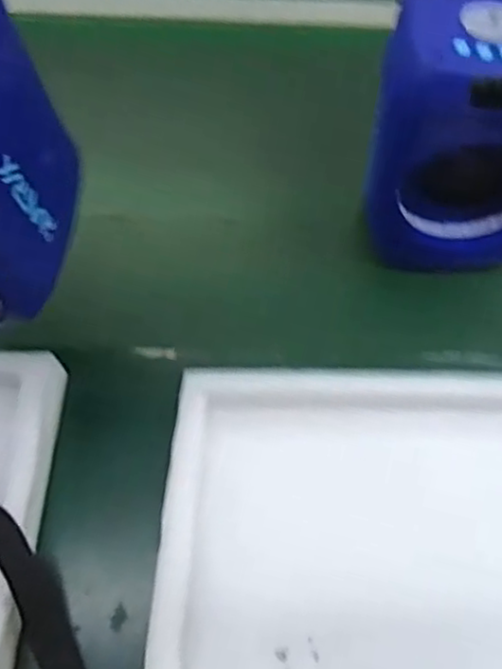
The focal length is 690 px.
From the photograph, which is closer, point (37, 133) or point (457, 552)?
point (37, 133)

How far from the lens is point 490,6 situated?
1.894 ft

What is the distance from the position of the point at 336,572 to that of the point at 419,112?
1.269 ft

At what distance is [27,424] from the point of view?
1.933 feet

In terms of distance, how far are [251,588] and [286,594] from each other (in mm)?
28

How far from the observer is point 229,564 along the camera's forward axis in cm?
55.3

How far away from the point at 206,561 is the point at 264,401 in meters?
0.143

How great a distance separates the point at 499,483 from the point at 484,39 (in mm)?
375

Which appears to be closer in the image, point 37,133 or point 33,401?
point 37,133

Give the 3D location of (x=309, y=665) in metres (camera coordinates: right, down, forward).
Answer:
(0.045, 0.246, 0.526)

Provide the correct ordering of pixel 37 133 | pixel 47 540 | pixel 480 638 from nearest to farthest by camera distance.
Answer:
pixel 37 133 → pixel 480 638 → pixel 47 540

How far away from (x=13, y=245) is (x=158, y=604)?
0.927 feet

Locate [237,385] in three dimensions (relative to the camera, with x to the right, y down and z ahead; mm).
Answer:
(-11, 44, 620)

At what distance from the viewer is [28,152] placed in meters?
0.469

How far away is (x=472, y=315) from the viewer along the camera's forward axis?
2.569 feet

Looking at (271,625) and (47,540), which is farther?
(47,540)

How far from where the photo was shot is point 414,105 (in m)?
0.568

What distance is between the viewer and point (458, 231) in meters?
0.700

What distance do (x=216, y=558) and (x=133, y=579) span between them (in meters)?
0.074

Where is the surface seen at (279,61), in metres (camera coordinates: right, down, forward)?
(0.027, -0.250, 0.619)

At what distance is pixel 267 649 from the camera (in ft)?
1.737

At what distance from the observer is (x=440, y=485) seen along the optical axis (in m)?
0.596

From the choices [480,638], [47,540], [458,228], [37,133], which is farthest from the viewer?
[458,228]
